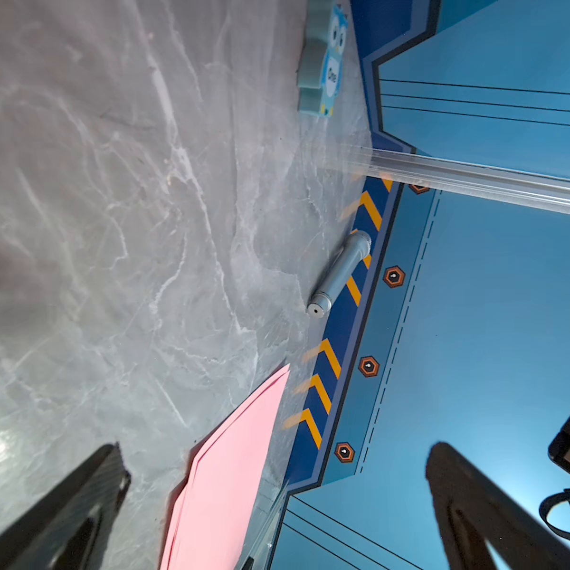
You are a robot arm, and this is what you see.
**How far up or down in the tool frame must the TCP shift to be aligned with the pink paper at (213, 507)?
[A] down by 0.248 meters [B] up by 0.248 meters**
[A]

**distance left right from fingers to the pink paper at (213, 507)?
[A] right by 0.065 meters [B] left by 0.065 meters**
[B]

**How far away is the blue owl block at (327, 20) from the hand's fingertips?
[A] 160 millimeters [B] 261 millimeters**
[B]

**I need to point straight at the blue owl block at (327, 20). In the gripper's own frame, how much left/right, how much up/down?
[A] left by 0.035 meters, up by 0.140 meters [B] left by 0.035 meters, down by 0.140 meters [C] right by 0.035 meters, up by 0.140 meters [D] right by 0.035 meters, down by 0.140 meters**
[C]

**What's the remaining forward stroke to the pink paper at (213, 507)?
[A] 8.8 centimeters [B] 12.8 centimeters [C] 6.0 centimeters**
[B]

